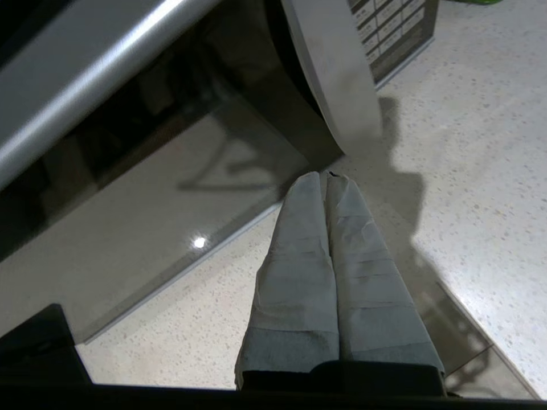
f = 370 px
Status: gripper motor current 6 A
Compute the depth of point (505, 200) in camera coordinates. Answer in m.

In camera coordinates, point (505, 200) has a depth of 0.331m.

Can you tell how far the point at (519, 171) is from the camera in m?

The point at (519, 171) appears at a camera distance of 0.329m.

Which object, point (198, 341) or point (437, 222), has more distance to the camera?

From the camera's viewpoint, the farther of point (198, 341) and point (437, 222) is point (198, 341).

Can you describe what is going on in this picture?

A gripper with two grey, wrapped fingers held close together points at a pale speckled surface. On the left is an appliance with a shiny dark front and a silver bar, and part of a panel with rows of buttons shows near the top right. The gripper's shadow falls on the surface, and a bit of something green is at the top edge.

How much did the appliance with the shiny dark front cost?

Can't tell from the photo.

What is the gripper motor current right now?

The gripper motor current is 6 A.

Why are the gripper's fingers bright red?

The gripper's fingers are grey, not bright red.

